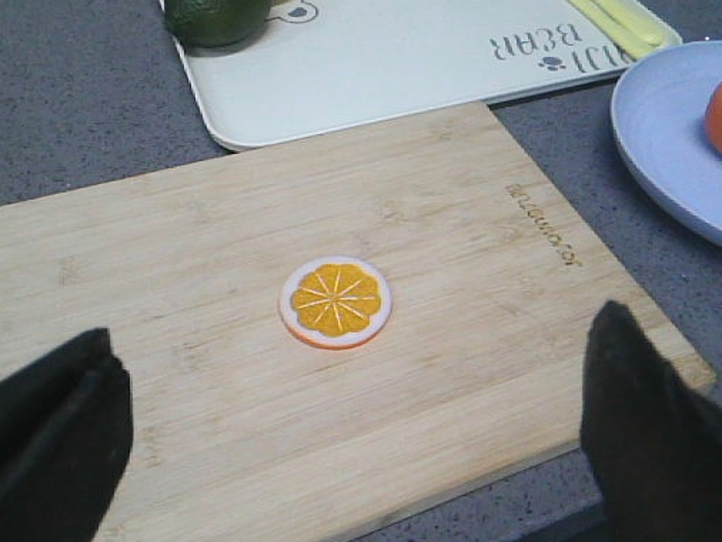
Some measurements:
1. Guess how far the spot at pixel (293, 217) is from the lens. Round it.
About 16 in.
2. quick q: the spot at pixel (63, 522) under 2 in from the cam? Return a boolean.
False
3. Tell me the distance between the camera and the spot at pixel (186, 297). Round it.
About 14 in.
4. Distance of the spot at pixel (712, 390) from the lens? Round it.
About 14 in.
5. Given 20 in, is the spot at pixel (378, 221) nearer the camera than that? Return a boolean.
True
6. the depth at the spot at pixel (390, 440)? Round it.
About 12 in.
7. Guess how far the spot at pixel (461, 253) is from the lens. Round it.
About 15 in.
